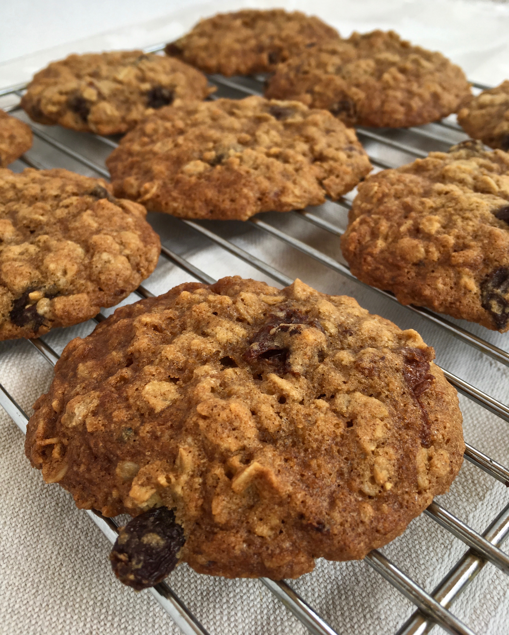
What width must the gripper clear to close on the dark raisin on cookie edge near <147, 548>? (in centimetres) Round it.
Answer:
roughly 1 cm
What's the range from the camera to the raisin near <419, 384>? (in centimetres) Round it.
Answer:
Looks like 14 cm.
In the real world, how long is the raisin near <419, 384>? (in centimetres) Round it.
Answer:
Probably 2 cm.
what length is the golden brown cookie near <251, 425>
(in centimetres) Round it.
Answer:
I'd say 7 cm.
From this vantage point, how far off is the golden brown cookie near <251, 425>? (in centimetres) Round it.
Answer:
Close to 13 cm.
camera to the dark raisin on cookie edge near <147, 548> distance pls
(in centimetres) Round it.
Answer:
The camera is 13 cm from the dark raisin on cookie edge near <147, 548>.
